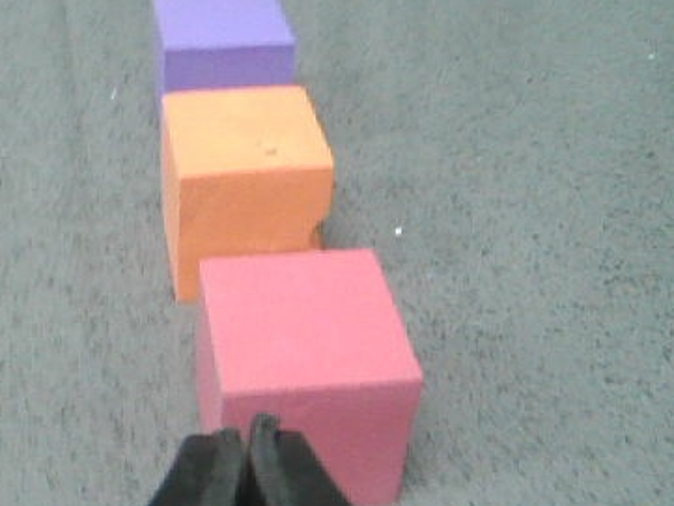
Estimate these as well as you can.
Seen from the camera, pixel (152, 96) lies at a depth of 49.4 cm.
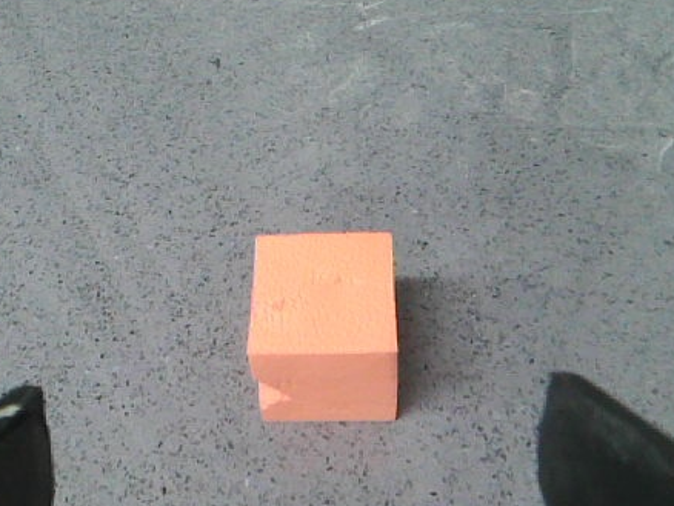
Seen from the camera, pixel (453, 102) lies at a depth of 46.4 cm.
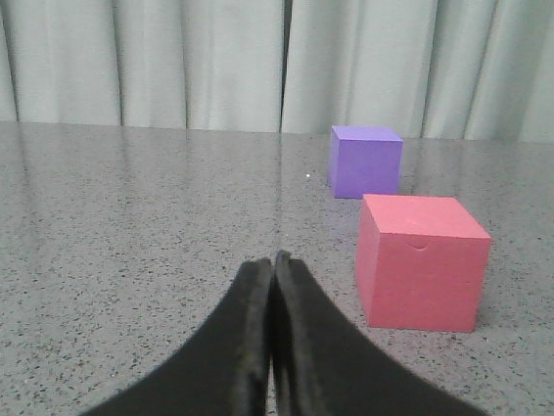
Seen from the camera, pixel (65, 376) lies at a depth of 23.6 cm.
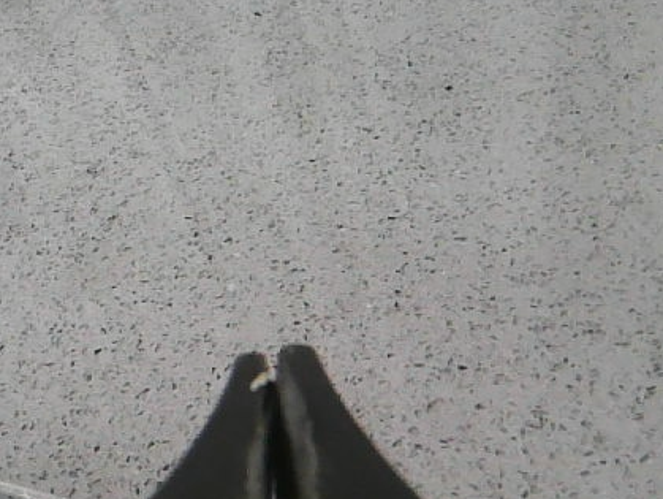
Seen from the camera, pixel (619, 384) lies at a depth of 25.2 cm.
